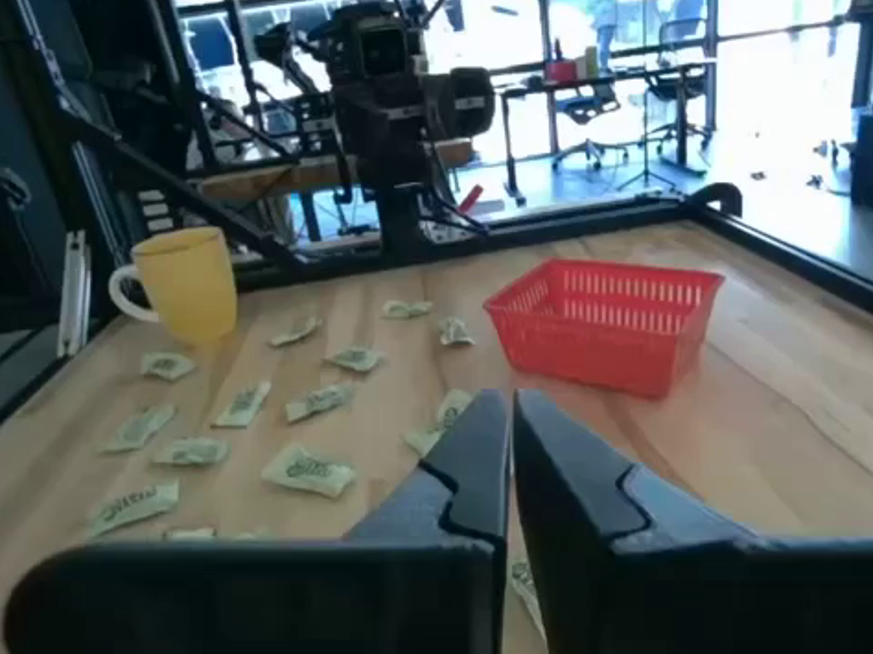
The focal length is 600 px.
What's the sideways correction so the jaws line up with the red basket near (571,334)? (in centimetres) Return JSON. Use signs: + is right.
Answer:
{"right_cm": 6.3}
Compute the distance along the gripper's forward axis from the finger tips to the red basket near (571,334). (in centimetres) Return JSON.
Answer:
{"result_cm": 28.9}
